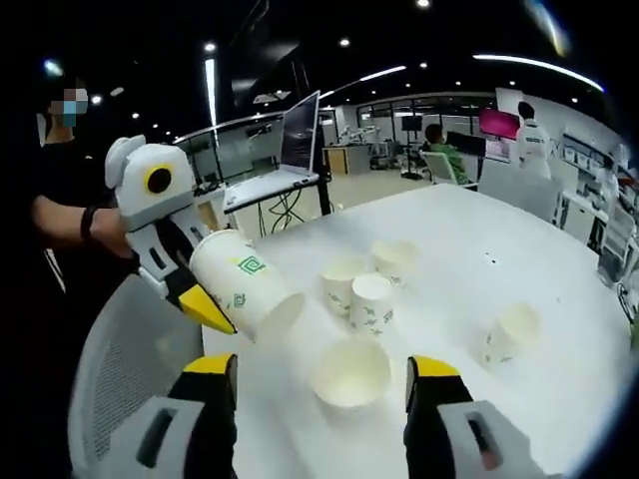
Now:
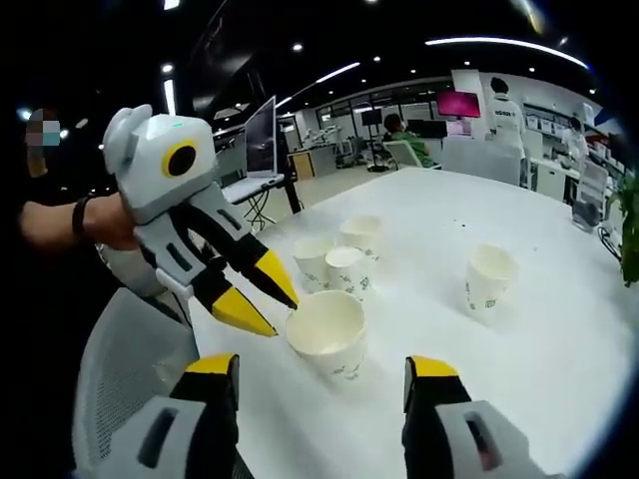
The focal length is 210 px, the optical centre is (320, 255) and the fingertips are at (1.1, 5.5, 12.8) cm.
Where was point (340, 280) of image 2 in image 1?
[364, 312]
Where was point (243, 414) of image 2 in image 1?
[240, 413]
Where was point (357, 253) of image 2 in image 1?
[386, 284]
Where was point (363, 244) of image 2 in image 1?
[393, 273]
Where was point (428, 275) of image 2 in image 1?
[452, 317]
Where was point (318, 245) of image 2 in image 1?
[345, 266]
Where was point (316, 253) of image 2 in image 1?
[343, 277]
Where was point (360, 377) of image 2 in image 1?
[367, 413]
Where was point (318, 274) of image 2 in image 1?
[341, 297]
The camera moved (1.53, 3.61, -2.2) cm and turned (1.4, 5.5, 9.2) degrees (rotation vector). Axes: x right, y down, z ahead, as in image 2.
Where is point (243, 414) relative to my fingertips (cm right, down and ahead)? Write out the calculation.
Match in image 1: (240, 413)
Lens distortion: too large to triangulate
Depth ≈ 18.7 cm
Right of the camera ≈ -9.3 cm
Down from the camera ≈ 19.3 cm
Offset = (right, down, depth) − fingertips = (-9.3, 19.3, 18.7) − (1.1, 5.5, 12.8) = (-10.4, 13.8, 5.9) cm
If I closed now, would that point be between the fingertips? no
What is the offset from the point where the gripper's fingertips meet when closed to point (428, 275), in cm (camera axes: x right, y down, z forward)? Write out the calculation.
Match in image 1: (452, 317)
Lens distortion: too large to triangulate
Depth ≈ 32.3 cm
Right of the camera ≈ 18.5 cm
Down from the camera ≈ 3.5 cm
Offset = (right, down, depth) − fingertips = (18.5, 3.5, 32.3) − (1.1, 5.5, 12.8) = (17.4, -2.0, 19.5) cm
If I closed now, would that point be between the fingertips? no
